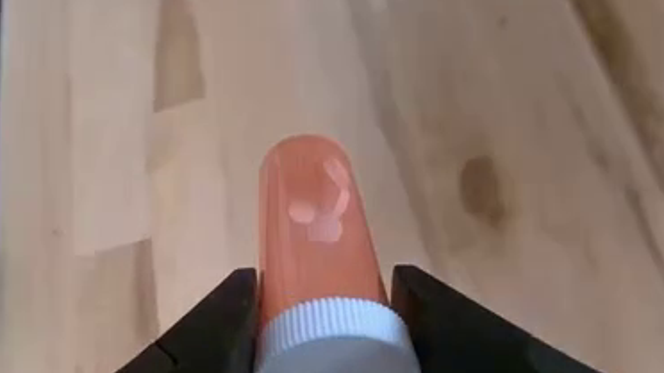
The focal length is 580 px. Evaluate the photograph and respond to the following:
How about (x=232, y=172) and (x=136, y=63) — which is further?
(x=136, y=63)

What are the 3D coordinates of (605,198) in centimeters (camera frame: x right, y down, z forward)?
(11.0, 0.5, 24.5)

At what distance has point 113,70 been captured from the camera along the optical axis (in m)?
0.324

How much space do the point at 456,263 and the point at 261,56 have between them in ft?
0.481

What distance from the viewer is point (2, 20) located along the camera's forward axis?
1.181 ft

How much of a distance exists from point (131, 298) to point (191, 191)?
5.9 cm

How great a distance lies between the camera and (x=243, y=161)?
28.5cm

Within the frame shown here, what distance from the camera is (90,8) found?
1.139 feet

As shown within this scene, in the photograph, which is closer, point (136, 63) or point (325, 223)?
point (325, 223)

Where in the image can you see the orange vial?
(316,272)

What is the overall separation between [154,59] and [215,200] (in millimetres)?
98

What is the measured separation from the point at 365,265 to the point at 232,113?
8.27 inches

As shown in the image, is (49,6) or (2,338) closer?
(2,338)

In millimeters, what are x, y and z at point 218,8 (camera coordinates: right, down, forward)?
(-65, -101, 325)

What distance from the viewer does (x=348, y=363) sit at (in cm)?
8.5

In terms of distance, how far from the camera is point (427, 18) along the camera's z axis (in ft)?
0.963

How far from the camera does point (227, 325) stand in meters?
0.078

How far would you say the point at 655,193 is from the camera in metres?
0.242
